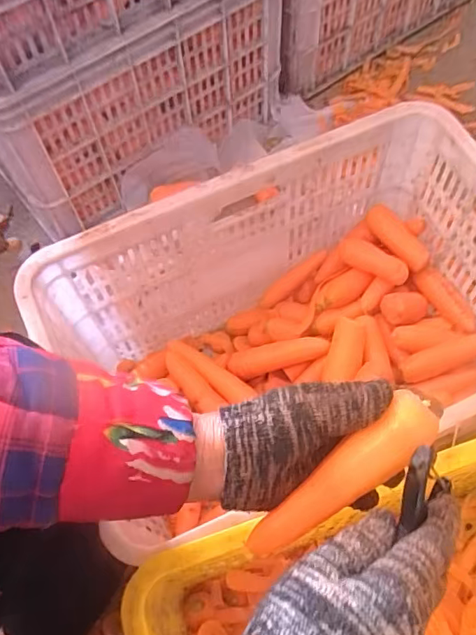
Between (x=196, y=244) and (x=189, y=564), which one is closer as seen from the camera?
(x=189, y=564)

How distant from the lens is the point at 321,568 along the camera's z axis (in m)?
0.235

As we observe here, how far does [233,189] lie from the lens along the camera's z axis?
612 mm

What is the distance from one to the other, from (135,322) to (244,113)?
0.510 metres

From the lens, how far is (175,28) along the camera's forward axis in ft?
2.668

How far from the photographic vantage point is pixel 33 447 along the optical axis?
25.2cm

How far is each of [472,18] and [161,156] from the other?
758 millimetres

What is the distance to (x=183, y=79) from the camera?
2.900ft

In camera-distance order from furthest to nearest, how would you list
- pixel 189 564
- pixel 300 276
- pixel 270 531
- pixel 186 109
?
pixel 186 109
pixel 300 276
pixel 189 564
pixel 270 531

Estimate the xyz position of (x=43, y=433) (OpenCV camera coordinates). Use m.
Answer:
(-0.102, 0.063, 0.255)

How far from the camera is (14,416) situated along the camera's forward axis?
0.253 meters

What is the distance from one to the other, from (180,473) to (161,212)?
0.374 metres

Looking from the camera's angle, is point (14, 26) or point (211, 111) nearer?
point (14, 26)

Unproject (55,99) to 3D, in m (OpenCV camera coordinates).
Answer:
(-0.250, -0.285, 0.762)

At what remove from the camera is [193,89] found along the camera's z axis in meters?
0.909

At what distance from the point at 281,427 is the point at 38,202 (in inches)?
28.83

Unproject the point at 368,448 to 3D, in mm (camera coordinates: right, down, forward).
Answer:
(78, 80, 285)

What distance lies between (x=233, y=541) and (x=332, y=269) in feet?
1.516

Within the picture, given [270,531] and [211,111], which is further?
[211,111]

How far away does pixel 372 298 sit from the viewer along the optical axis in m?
0.696

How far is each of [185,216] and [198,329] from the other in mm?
252

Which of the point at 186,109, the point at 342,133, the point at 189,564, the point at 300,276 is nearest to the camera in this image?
the point at 189,564

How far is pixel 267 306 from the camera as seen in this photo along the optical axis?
79.1cm
